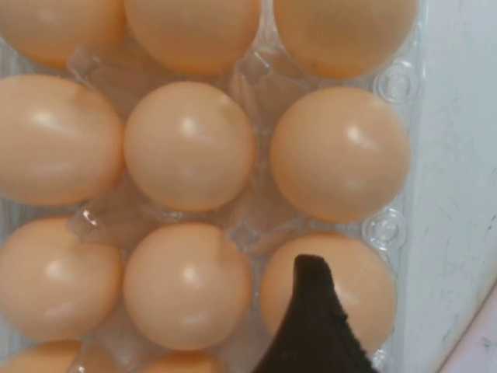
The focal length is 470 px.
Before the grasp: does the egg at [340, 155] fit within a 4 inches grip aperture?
yes

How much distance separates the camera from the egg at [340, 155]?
approximately 5.8 inches

